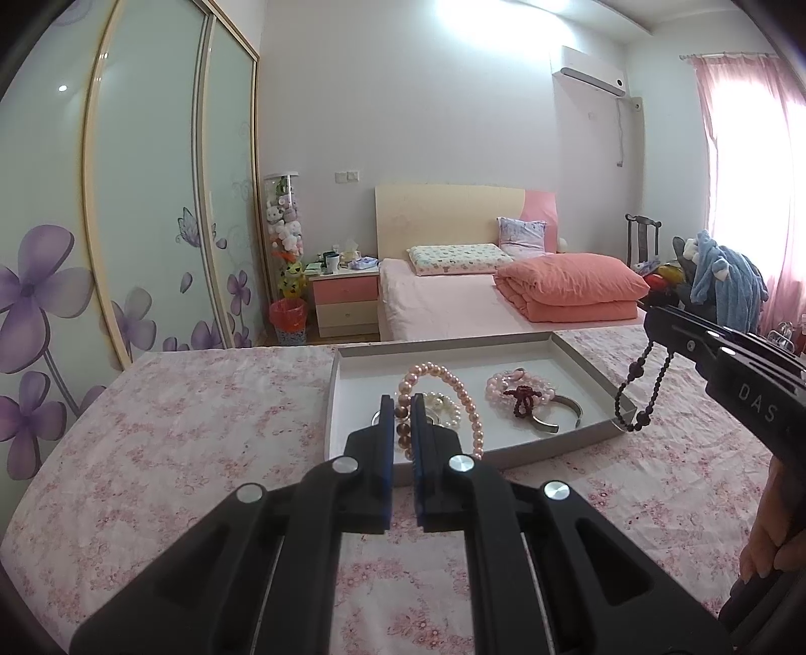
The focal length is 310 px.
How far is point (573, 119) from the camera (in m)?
1.98
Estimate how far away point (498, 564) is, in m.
0.04
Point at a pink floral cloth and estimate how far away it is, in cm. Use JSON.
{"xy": [186, 428], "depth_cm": 29.7}
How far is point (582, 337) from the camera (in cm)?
49.4
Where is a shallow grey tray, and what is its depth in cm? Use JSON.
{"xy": [371, 372], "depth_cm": 41.0}
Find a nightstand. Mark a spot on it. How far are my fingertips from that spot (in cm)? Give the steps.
Where the fingertips would meet: pixel (401, 409), depth ≈ 13.1 cm
Nightstand: pixel (345, 297), depth ≈ 205.4 cm
Ahead = object depth - fingertip depth = 205.4 - 13.1 = 192.3 cm
Right of the fingertips ≈ -37.7 cm
Down from the fingertips ≈ -24.9 cm
Straight-line distance = √(ahead² + right² + down²) = √(192.3² + (-37.7)² + (-24.9)²) = 197.5 cm
